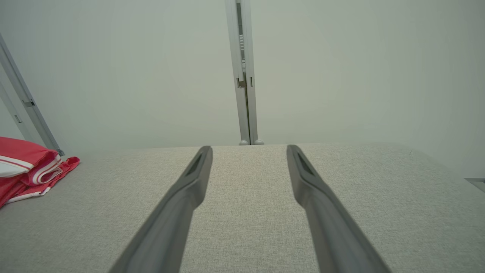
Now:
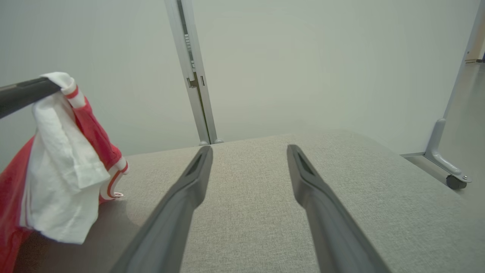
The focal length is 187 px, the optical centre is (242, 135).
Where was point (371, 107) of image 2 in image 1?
[433, 123]
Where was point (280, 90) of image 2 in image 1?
[331, 97]
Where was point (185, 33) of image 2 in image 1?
[240, 33]
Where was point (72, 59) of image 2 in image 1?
[136, 54]
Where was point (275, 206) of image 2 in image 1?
hidden
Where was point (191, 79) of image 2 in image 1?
[241, 79]
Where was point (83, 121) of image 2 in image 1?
moved
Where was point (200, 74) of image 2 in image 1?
[250, 75]
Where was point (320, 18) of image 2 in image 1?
[385, 23]
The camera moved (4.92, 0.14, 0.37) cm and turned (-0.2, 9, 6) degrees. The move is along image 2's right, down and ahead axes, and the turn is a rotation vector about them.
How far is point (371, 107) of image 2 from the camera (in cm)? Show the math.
Same point in image 1: (433, 123)
Lens distortion: too large to triangulate
Depth by eye ≈ 75.3 cm
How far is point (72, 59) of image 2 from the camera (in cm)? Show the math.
Same point in image 1: (136, 54)
Lens distortion: too large to triangulate
Depth by eye ≈ 62.6 cm
